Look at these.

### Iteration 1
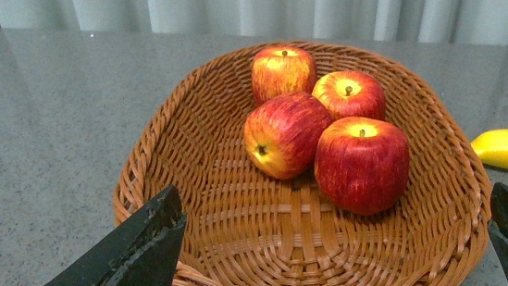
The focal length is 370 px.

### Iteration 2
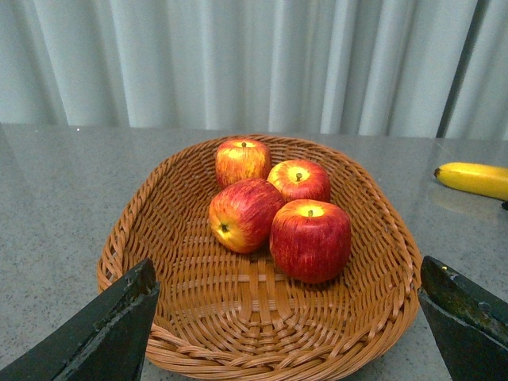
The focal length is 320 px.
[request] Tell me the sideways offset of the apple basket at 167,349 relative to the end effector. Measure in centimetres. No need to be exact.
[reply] 5 cm to the left
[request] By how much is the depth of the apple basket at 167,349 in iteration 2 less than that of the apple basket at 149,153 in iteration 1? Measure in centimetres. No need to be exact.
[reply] 9 cm
